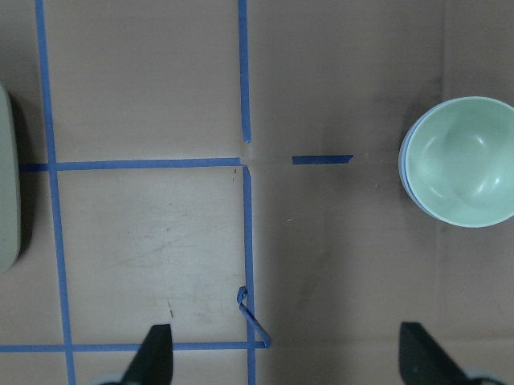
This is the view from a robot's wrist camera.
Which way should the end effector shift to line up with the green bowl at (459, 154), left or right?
right
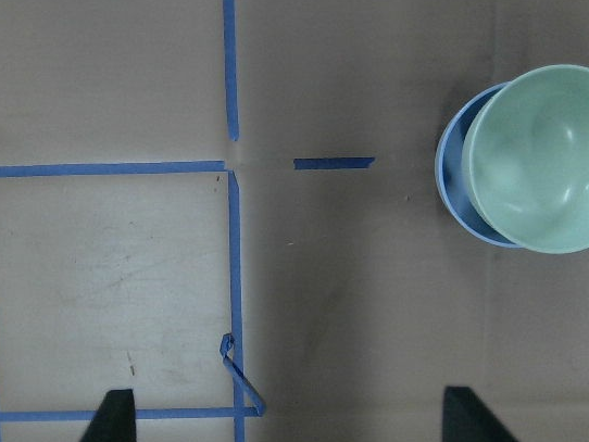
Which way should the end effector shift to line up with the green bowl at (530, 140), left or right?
right
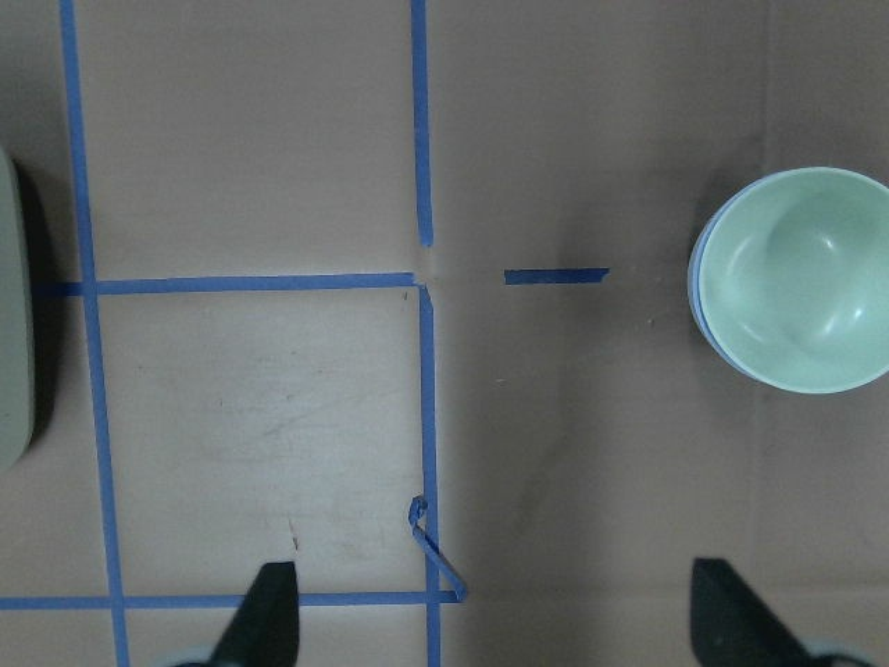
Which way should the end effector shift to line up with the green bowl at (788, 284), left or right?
right
